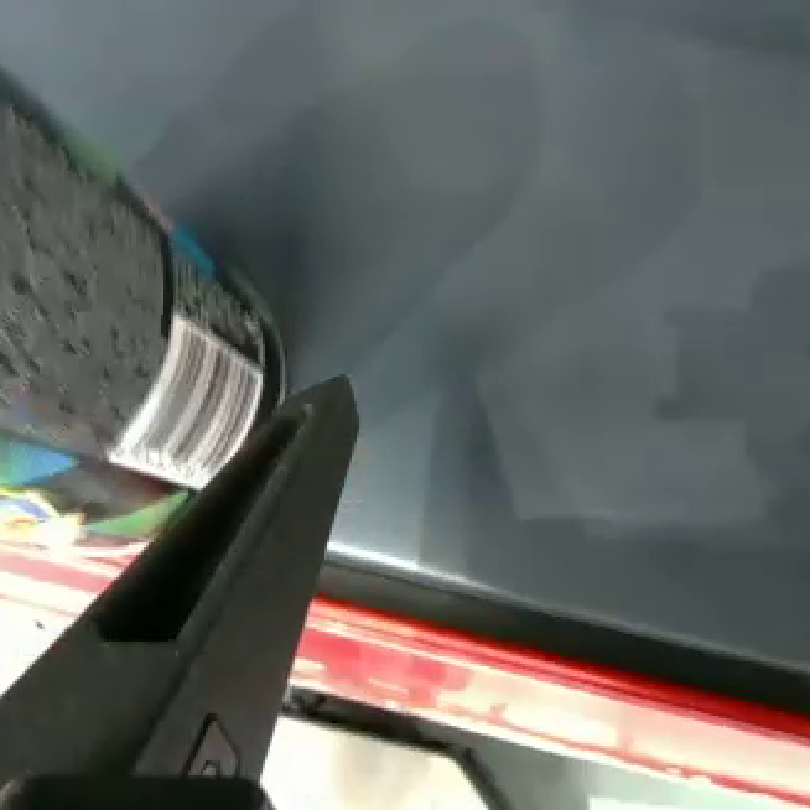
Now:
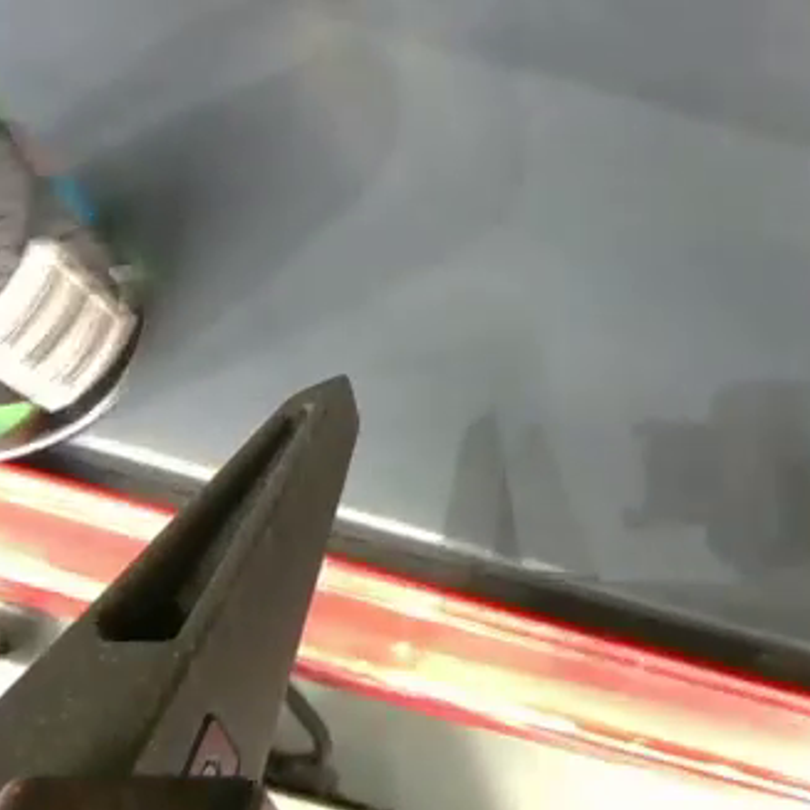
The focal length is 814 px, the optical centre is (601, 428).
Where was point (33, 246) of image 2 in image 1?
[176, 322]
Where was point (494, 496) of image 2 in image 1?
[681, 547]
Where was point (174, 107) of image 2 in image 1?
[281, 117]
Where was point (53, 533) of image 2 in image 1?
hidden
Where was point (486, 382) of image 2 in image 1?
[659, 414]
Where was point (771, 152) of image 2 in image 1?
out of view
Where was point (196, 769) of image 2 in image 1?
on the gripper
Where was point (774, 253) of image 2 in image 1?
out of view
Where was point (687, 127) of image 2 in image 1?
out of view
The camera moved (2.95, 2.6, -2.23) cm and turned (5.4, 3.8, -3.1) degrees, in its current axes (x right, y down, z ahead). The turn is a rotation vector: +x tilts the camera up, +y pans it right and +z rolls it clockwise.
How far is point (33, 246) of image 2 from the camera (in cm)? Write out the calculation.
In image 1: (176, 322)
Lens distortion: small
With the camera's turn undone = (176, 322) rotated by (-5.4, -3.8, 3.1) degrees = (114, 372)
Disparity in y = 372 - 246 = 126 px
Pixels from centre = 372 - 428 = -56 px
Depth = (focal length · move down - pixels from centre · move ahead) / disparity = (814 · 2.6 - (-56) · (-2.23)) / 126 = (2116.4 - 124.88) / 126 = 1991.52 / 126 = 15.8 cm
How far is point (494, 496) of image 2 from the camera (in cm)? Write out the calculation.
In image 1: (681, 547)
Lens distortion: small
With the camera's turn undone = (681, 547) rotated by (-5.4, -3.8, 3.1) degrees = (619, 629)
Disparity in y = 629 - 496 = 133 px
Pixels from centre = 629 - 428 = 201 px
Depth = (focal length · move down - pixels from centre · move ahead) / disparity = (814 · 2.6 - 201 · (-2.23)) / 133 = (2116.4 - (-448.23)) / 133 = 2564.63 / 133 = 19.3 cm
